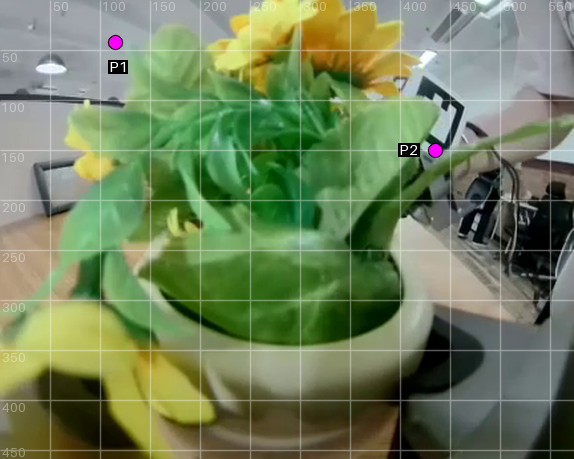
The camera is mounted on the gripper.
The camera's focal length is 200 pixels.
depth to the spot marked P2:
5in
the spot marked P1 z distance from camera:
90in
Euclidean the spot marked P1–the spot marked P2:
235in
